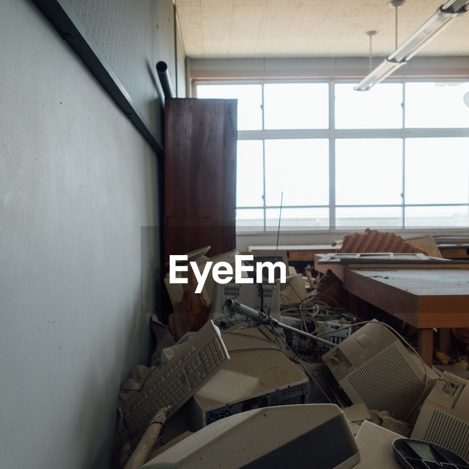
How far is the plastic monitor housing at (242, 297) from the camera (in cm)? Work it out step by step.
Edge pixels: (210, 306), (280, 306)
Actual size: about 32.3 cm
Size in the image = 280 - 210 = 70 px
Focal length: about 450 px
Distance = focal length * actual size / size in the image = 450 * 32.3 / 70 = 207.6 cm
